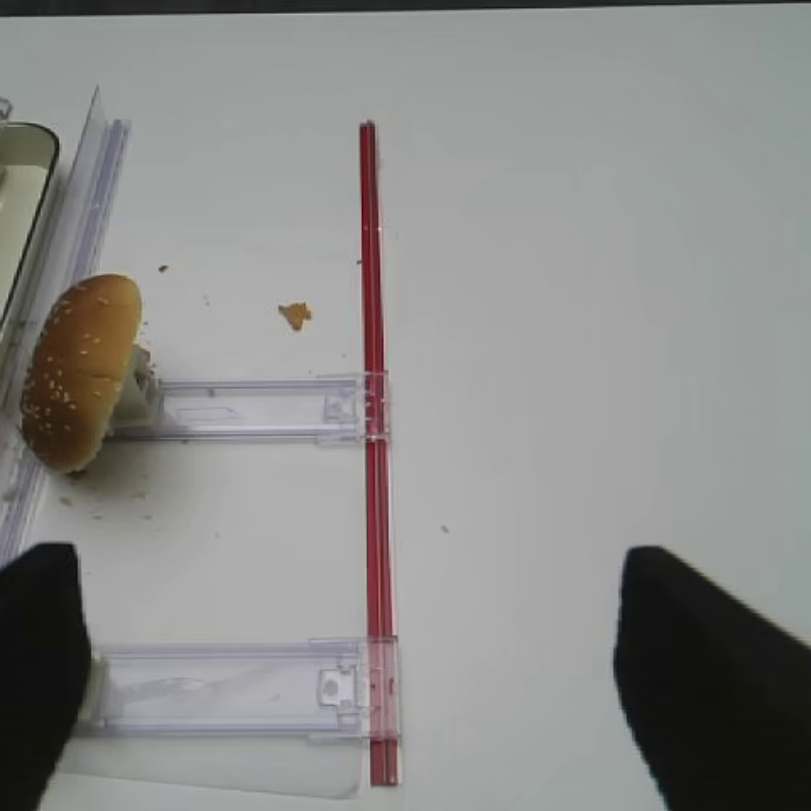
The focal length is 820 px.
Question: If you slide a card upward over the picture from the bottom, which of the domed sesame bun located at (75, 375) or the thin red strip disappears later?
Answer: the domed sesame bun

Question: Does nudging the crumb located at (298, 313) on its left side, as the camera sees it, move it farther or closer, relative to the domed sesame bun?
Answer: farther

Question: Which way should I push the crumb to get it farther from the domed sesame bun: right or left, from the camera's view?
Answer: right

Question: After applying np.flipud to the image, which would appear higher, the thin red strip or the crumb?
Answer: the thin red strip

